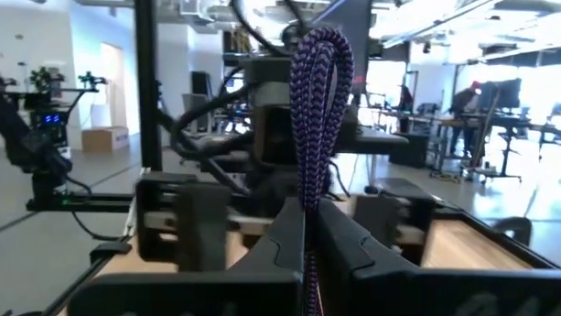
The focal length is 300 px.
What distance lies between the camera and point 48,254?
6.374 feet

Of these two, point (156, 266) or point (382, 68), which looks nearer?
point (156, 266)

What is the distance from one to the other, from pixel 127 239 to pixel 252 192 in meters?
0.45

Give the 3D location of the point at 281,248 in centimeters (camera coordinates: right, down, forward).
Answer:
(0.0, 2.0, 6.7)

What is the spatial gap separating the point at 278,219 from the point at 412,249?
0.448 feet

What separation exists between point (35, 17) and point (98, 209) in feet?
15.58

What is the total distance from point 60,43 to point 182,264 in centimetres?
511.6

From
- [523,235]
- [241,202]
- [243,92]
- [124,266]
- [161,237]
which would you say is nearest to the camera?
[161,237]

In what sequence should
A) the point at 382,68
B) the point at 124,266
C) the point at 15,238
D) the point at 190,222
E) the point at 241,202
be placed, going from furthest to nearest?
the point at 382,68
the point at 15,238
the point at 124,266
the point at 241,202
the point at 190,222

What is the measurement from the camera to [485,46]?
5047 millimetres

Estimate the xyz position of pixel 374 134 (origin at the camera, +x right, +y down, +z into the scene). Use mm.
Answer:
(357, -90, 1125)

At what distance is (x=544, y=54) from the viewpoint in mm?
4626

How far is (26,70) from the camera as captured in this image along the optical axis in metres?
3.93

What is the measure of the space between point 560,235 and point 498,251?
2.81 m

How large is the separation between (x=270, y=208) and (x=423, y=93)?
5662 millimetres

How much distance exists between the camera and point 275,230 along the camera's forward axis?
0.253 ft

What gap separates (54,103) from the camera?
357.6 centimetres

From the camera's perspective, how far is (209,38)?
16.700ft

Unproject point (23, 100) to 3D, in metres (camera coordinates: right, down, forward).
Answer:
(-3.274, -0.734, 3.738)

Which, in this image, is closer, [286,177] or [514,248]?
[286,177]

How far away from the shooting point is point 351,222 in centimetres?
8.3

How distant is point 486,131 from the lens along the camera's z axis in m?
3.74

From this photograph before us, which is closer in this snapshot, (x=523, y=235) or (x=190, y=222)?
(x=190, y=222)
